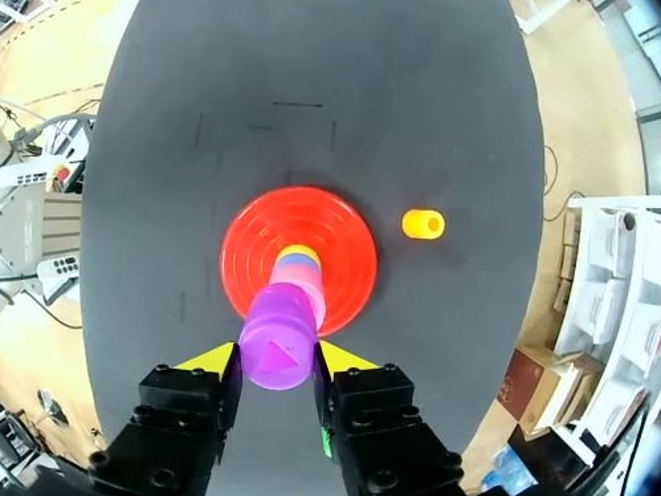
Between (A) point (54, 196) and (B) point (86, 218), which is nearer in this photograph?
(B) point (86, 218)

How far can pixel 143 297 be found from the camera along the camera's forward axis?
12.09 inches

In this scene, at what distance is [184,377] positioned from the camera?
0.08 metres

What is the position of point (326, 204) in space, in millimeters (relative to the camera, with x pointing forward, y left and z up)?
(285, 4, 44)

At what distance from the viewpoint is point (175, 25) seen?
0.26 metres

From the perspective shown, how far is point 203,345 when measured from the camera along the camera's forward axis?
318 millimetres

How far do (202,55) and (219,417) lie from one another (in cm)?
38.8

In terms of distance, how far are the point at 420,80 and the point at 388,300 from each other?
27.3cm

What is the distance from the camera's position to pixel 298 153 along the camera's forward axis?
297 millimetres

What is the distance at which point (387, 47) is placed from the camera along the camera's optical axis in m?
0.28

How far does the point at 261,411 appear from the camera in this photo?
33.4cm

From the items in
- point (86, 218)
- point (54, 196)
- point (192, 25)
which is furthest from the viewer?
point (54, 196)

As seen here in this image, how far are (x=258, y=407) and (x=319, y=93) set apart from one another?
411 millimetres

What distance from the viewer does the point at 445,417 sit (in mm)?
352

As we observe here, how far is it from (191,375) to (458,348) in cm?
35.4

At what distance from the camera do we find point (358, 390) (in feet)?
0.25

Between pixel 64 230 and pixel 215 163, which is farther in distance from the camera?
pixel 64 230

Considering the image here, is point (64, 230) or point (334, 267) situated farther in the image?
point (64, 230)

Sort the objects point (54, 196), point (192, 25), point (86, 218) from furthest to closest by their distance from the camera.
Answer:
point (54, 196) → point (86, 218) → point (192, 25)

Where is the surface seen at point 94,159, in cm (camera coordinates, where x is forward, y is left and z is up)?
(27.9, 33.0, 12.9)

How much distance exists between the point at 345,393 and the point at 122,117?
16.30 inches

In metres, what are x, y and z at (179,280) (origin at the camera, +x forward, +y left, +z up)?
(0.307, 0.184, -0.041)
